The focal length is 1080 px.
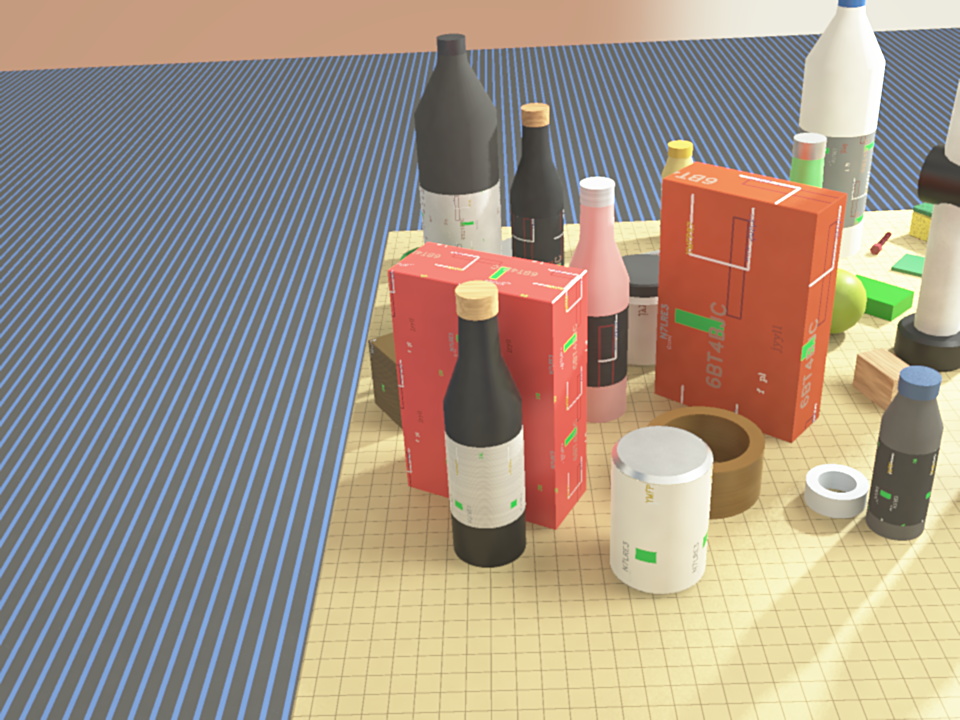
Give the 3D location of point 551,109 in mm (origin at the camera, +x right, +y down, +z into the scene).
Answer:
(301, -1055, 4561)

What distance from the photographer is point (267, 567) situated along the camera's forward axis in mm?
2053

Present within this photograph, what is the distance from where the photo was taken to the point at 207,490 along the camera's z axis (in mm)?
2280

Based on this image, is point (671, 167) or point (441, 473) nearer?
point (441, 473)

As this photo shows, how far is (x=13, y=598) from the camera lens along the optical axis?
2010 mm

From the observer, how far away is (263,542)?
212.0 cm

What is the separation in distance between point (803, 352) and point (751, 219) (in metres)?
0.127

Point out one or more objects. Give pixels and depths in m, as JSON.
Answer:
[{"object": "block", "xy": [877, 375], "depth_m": 1.033}, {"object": "can", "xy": [659, 509], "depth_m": 0.781}]

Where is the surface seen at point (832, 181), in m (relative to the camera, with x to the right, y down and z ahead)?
(0.419, -0.212, 1.288)

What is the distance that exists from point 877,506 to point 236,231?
9.650 feet

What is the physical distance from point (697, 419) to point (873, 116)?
20.68 inches

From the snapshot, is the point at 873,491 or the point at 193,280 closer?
the point at 873,491

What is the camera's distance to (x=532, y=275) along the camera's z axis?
837 mm

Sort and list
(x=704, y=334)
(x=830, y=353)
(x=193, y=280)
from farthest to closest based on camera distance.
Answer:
1. (x=193, y=280)
2. (x=830, y=353)
3. (x=704, y=334)

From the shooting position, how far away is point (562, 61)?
5.248 metres

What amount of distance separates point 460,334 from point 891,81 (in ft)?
14.633

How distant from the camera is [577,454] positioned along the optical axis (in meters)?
0.906

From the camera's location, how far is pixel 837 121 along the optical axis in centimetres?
125.3
